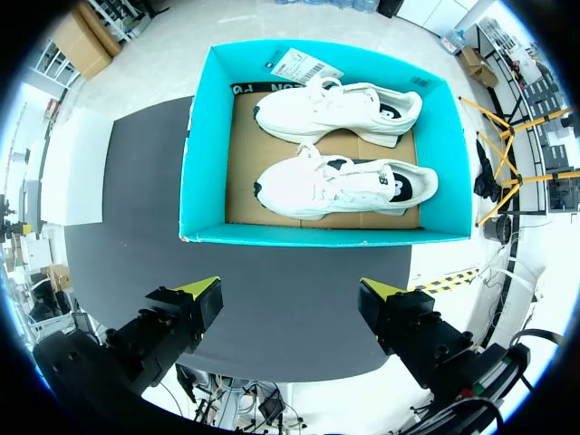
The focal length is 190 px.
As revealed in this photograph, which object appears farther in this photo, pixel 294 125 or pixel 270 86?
pixel 270 86

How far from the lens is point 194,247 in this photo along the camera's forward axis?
1.140 ft

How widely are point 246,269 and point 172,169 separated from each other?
0.260 meters

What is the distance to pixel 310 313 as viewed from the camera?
13.82 inches

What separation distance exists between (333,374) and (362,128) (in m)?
0.565

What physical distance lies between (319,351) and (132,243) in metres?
0.511

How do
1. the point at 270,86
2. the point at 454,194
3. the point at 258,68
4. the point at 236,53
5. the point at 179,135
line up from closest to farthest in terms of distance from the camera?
1. the point at 236,53
2. the point at 454,194
3. the point at 258,68
4. the point at 270,86
5. the point at 179,135

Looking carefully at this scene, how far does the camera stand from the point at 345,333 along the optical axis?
1.159ft

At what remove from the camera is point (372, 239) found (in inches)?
8.41

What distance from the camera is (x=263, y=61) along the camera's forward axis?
0.776ft

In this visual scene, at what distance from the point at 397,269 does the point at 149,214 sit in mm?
555

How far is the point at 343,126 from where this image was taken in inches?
11.22

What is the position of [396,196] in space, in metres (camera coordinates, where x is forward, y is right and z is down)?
(0.295, 0.181, -0.031)

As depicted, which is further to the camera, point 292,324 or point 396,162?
point 292,324

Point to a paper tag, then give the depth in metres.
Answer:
(304, 63), 0.242 metres

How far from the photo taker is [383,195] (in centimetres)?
24.7

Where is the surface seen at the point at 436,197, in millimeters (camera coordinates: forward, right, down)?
(283, 271, -31)

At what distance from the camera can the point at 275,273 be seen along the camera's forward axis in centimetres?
34.9
